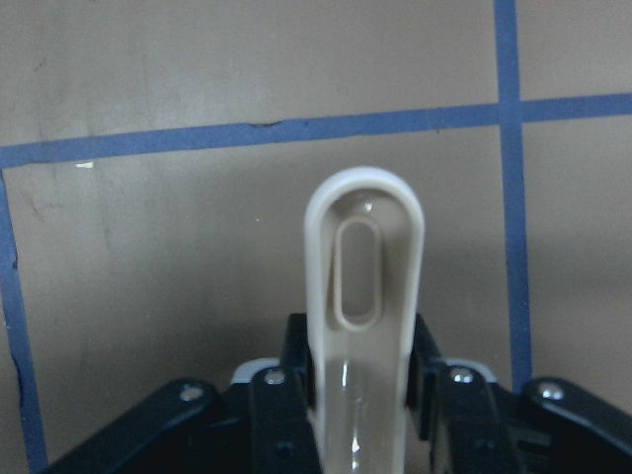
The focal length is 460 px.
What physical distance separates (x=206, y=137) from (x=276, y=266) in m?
0.067

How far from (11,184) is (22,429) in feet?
0.387

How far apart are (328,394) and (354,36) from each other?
6.05 inches

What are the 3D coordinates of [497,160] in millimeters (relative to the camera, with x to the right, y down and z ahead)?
(81, -34, 209)

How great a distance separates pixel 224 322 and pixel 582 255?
0.556 ft

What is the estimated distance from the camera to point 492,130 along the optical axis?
8.21 inches

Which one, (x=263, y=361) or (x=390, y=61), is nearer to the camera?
(x=263, y=361)

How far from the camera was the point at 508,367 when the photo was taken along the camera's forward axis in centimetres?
21.5

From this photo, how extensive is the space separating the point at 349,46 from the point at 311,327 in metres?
0.136

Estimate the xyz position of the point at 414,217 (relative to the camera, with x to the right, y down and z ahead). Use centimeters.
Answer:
(2.7, -0.5, 13.1)

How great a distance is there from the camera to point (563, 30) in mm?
206

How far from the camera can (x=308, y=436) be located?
0.086 metres

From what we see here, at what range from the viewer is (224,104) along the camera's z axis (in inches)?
8.22

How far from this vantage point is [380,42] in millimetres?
207

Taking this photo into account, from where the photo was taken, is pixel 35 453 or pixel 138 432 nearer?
pixel 138 432

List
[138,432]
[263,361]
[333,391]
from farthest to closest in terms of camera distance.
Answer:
1. [333,391]
2. [263,361]
3. [138,432]

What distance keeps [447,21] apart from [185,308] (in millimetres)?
179

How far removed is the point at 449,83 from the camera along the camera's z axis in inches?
8.16

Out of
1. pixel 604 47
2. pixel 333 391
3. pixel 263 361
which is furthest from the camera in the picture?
pixel 604 47

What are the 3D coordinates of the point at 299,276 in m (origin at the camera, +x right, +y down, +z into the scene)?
(-0.010, 0.019, 0.214)

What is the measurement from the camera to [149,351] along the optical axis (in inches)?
8.52

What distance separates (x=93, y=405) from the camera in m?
0.218

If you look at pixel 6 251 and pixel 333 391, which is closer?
pixel 333 391
